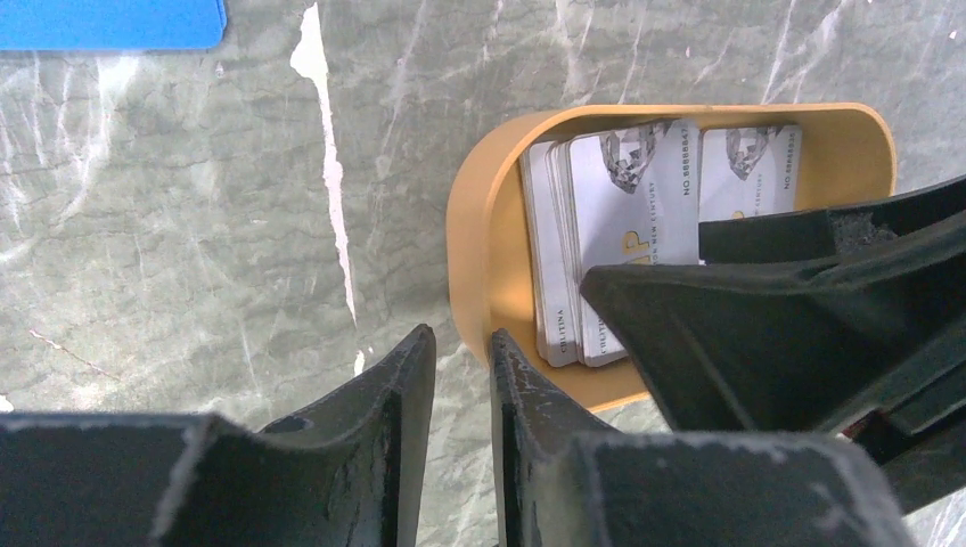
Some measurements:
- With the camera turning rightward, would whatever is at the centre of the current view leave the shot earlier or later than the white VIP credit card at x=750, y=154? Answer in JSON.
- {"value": "earlier"}
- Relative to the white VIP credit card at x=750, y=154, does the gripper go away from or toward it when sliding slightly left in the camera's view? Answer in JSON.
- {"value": "away from"}
